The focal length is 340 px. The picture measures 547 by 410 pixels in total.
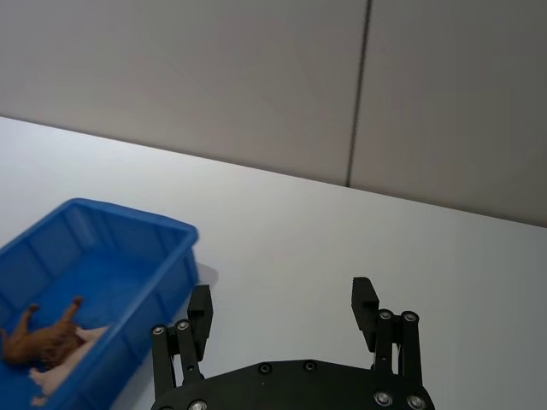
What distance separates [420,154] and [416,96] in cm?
8.0

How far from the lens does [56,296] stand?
1.218 feet

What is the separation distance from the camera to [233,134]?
0.563 metres

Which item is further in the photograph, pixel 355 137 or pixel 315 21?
pixel 355 137

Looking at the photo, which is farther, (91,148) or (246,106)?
(91,148)

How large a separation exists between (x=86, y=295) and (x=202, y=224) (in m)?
0.164

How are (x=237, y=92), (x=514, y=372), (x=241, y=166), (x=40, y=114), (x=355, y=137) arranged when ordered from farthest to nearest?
(x=40, y=114)
(x=241, y=166)
(x=237, y=92)
(x=355, y=137)
(x=514, y=372)

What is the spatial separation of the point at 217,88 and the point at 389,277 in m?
0.369

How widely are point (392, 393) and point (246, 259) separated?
0.321 metres

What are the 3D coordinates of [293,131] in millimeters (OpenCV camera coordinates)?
(33, -113, 512)

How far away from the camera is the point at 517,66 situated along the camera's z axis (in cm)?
35.0

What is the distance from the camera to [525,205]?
43.4cm

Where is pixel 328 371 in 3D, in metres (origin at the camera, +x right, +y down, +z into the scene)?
(0.019, 0.054, 0.109)

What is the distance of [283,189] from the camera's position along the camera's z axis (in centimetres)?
52.2

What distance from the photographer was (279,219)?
46.9 centimetres

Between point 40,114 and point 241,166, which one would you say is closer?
point 241,166

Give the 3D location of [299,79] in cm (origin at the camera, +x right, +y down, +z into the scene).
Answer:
(3.8, -17.2, 45.9)

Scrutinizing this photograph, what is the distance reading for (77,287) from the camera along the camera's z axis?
38.2 centimetres

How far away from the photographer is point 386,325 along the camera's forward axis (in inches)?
5.69

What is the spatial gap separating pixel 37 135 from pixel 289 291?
65.0cm

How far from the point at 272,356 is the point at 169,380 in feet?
0.691

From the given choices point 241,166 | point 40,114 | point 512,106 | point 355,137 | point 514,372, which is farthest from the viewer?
point 40,114

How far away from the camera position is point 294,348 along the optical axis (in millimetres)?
322
